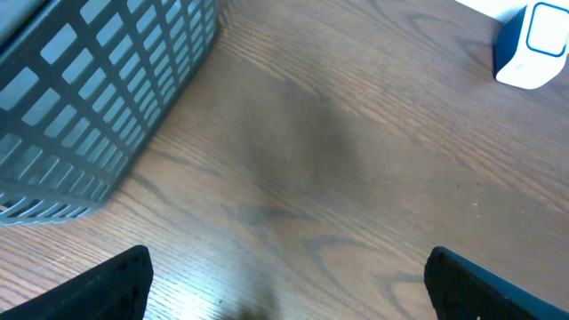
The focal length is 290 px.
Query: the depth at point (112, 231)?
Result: ~0.359 m.
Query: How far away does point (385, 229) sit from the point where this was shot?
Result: ~0.410 m.
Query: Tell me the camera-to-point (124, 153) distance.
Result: ~0.330 m.
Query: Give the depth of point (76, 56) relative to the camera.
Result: ~0.188 m.
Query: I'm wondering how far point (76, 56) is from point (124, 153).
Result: ~0.162 m.
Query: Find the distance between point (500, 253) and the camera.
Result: ~0.425 m.
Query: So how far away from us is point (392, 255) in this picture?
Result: ~0.401 m.
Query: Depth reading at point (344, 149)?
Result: ~0.439 m.
